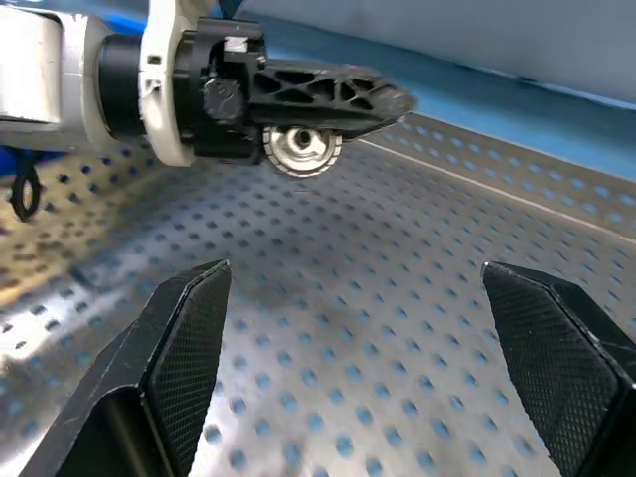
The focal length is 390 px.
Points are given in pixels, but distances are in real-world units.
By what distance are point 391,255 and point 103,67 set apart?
0.597 ft

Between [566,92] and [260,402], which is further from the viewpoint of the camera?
[566,92]

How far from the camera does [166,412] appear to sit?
0.208 ft

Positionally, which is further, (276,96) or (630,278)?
(630,278)

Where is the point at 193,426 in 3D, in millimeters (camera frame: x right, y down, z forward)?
(-23, 36, 74)

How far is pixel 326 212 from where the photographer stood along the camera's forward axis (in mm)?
282

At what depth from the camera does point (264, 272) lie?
23.6 centimetres

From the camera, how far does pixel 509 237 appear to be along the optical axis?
0.265 meters

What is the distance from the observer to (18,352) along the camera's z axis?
191 mm

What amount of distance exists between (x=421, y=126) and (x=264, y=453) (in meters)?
0.265

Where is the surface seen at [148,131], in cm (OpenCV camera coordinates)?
(-6.6, -4.3, 15.5)

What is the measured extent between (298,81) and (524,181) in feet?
0.695

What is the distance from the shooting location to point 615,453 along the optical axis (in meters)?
0.060

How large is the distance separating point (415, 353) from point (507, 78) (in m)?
0.421

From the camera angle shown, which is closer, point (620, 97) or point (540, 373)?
point (540, 373)

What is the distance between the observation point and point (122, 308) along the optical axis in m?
0.214

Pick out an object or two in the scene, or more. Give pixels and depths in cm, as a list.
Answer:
- small shiny metal roller (303, 146): 17.1 cm

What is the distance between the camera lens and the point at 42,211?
24.3 cm
